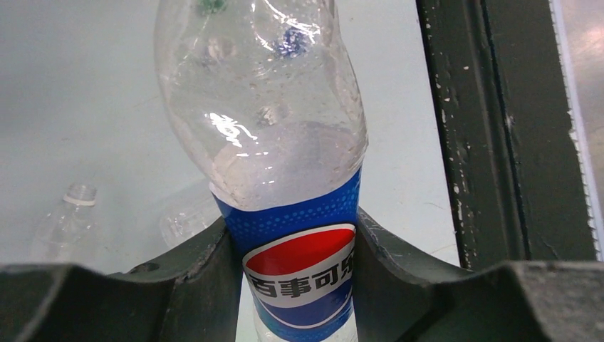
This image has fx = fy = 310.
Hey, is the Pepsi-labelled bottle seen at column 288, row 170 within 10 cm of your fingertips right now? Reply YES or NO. YES
